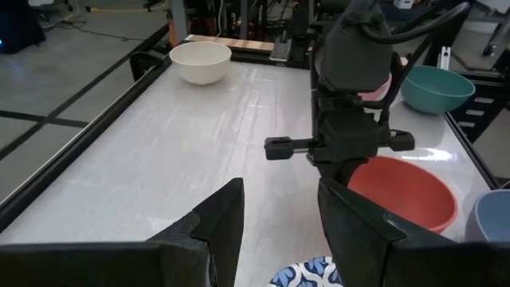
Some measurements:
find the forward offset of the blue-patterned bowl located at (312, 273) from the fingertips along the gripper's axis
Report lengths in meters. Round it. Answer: ~0.10 m.
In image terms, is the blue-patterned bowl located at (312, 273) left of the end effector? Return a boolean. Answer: False
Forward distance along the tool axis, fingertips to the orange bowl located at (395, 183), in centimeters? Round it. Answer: ~23 cm.
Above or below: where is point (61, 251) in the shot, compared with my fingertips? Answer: Below.
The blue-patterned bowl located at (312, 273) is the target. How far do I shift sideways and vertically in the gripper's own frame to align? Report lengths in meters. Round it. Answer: Right: 0.04 m and down: 0.15 m.
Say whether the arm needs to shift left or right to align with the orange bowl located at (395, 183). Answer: Right.
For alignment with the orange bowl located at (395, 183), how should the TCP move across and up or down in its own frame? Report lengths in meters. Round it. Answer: Right: 0.18 m and down: 0.12 m.
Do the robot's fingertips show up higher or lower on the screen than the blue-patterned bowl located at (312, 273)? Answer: Higher.
